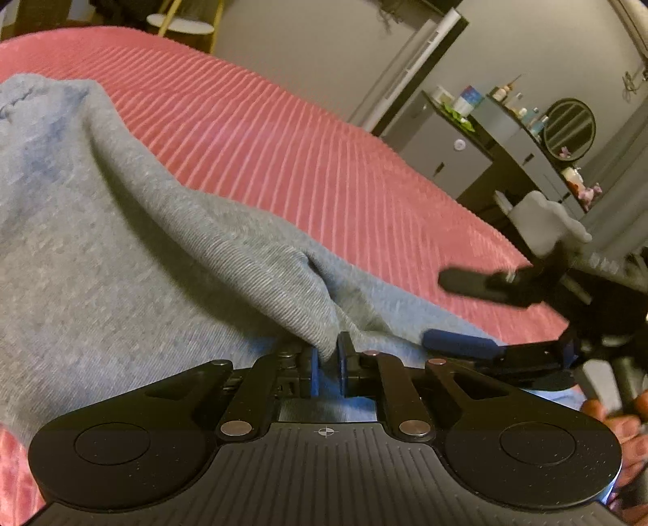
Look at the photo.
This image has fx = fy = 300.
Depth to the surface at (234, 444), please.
about 5.6 cm

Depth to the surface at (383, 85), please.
about 149.6 cm

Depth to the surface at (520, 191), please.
about 139.5 cm

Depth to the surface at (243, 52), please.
about 139.4 cm

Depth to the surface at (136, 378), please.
about 12.7 cm

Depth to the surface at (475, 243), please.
about 45.9 cm

